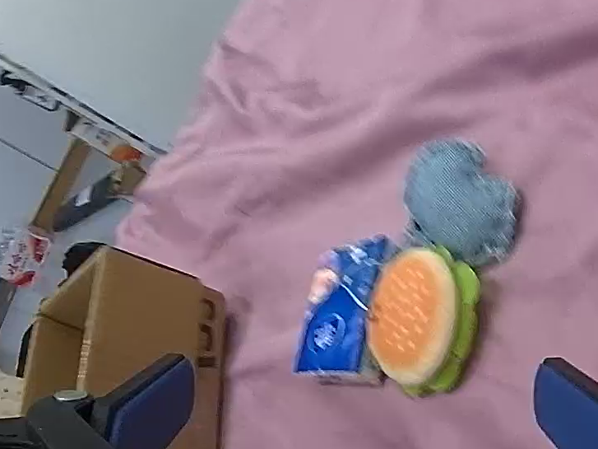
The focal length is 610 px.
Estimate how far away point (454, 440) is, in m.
0.235
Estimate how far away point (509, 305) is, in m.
0.244
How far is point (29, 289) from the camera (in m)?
2.285
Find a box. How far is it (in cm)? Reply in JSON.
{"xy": [122, 310], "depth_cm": 34.0}
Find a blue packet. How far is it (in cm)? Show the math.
Position in the image: (332, 350)
Edge pixels: (337, 383), (347, 245)
Span in pixels = √((347 - 337)² + (383 - 245)²) = 138 px
Real span ≈ 6.9 cm
Distance = focal length · real span / span in pixels = 610 · 6.9 / 138 = 30.5 cm
